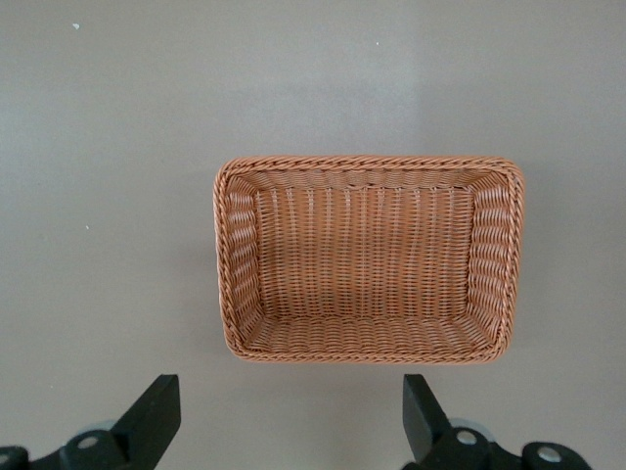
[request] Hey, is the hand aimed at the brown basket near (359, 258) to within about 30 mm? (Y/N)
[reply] N.
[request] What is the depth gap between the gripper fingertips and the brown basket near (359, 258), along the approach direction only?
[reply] About 32.6 cm.
